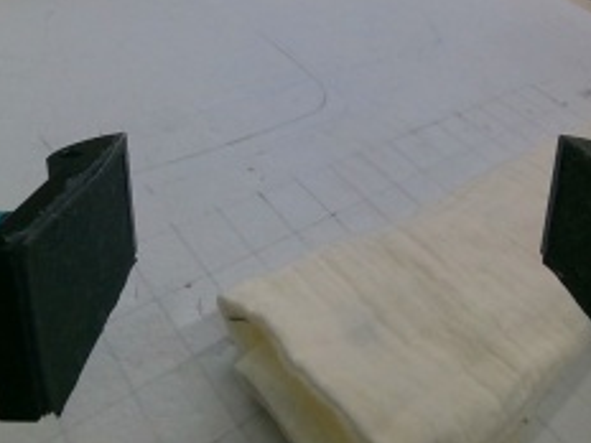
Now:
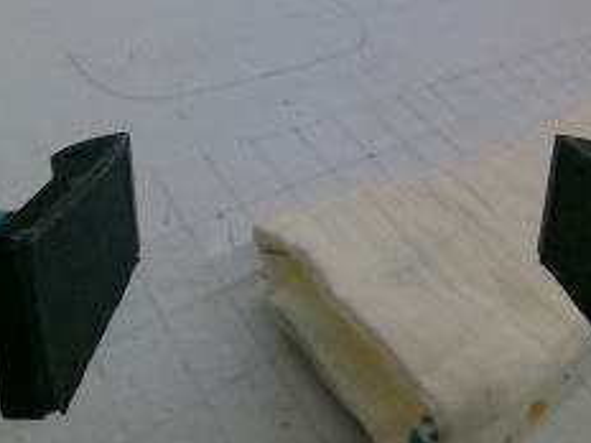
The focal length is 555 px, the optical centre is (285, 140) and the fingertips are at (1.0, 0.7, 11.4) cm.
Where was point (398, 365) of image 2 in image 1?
[352, 424]
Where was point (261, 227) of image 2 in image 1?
[223, 297]
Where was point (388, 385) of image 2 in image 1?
out of view
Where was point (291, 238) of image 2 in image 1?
[251, 305]
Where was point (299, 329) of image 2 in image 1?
[263, 394]
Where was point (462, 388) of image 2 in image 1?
[412, 442]
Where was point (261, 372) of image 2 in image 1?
[230, 439]
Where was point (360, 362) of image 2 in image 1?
[319, 424]
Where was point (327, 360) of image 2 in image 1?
[289, 423]
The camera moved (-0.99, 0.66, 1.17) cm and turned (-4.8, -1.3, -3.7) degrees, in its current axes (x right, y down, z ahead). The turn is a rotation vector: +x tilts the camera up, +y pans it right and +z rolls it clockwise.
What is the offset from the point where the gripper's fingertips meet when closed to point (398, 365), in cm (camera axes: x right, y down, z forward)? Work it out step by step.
Match in image 1: (352, 424)
Lens distortion: small
Corrected for the turn = (352, 424) rotated by (4.8, 1.3, 3.7) degrees = (346, 372)
Parallax in x = 346 - 398 = -52 px
Pixels from centre = 346 - 285 = 61 px
Depth = (focal length * move right - pixels from centre * move ahead) / parallax = (555 * (-0.99) - 61 * 1.17) / (-52) = (-549.45 - 71.37) / (-52) = -620.82 / (-52) = 11.9 cm
Right of the camera = (x - centre x) * depth / focal length = (398 - 285) * 11.9 / 555 = 2.4 cm
Down from the camera = (y - centre y) * depth / focal length = (365 - 140) * 11.9 / 555 = 4.8 cm
Offset = (right, down, depth) - fingertips = (2.4, 4.8, 11.9) - (1.0, 0.7, 11.4) = (1.4, 4.1, 0.5) cm
Is that point where the fingertips would close? no
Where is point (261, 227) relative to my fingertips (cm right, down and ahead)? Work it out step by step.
Match in image 1: (223, 297)
Lens distortion: small
Corrected for the turn = (223, 297) rotated by (4.8, 1.3, 3.7) degrees = (229, 244)
Parallax in x = 229 - 261 = -32 px
Pixels from centre = 229 - 285 = -56 px
Depth = (focal length * move right - pixels from centre * move ahead) / parallax = (555 * (-0.99) - (-56) * 1.17) / (-32) = (-549.45 - (-65.52)) / (-32) = -483.93 / (-32) = 15.1 cm
Right of the camera = (x - centre x) * depth / focal length = (261 - 285) * 15.1 / 555 = -0.7 cm
Down from the camera = (y - centre y) * depth / focal length = (227 - 140) * 15.1 / 555 = 2.4 cm
Offset = (right, down, depth) - fingertips = (-0.7, 2.4, 15.1) - (1.0, 0.7, 11.4) = (-1.7, 1.7, 3.7) cm
Is that point where the fingertips would close? no
